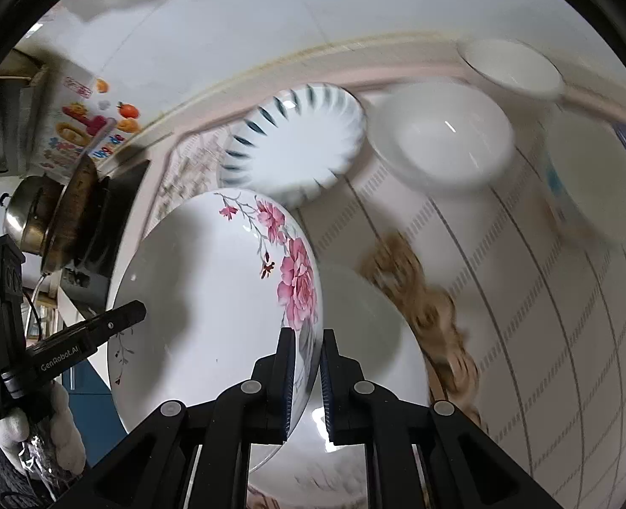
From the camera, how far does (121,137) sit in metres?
0.495

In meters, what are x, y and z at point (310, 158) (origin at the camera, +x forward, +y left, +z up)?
(0.270, 0.002, 0.103)

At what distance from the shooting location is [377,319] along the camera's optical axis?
15.7 cm

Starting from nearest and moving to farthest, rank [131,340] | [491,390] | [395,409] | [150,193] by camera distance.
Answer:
[395,409]
[491,390]
[131,340]
[150,193]

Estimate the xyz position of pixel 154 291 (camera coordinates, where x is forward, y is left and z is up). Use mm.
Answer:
(190, 133, -29)

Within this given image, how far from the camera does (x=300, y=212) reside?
0.833 ft

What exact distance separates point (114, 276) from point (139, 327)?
0.335 metres

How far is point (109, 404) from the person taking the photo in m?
0.882

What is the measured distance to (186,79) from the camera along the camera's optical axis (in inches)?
13.04

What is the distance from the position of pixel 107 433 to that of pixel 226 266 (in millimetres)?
1477

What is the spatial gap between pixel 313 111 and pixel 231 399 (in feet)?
1.034

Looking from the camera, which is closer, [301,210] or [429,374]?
[429,374]

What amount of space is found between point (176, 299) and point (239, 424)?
16.1 cm

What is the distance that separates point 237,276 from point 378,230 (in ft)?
0.393

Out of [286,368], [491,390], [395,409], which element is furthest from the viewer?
[491,390]

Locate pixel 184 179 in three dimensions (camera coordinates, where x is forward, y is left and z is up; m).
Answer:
(0.371, 0.202, 0.123)

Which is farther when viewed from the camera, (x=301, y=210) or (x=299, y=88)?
(x=299, y=88)

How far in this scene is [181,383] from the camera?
6.59 inches

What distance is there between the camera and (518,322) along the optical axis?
0.147m

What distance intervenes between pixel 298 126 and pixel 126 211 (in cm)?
41.0

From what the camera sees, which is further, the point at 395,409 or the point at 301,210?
the point at 301,210

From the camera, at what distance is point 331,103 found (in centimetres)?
27.2

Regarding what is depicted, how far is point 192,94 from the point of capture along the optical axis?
0.372 meters
